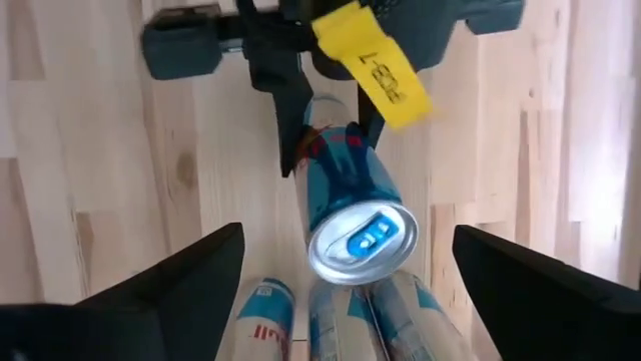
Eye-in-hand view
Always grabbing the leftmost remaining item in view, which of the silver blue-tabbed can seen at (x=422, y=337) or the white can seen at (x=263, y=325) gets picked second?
The silver blue-tabbed can.
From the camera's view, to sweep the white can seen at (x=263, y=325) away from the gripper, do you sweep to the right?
No.
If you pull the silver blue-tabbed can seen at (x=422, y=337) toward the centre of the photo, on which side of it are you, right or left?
Left.
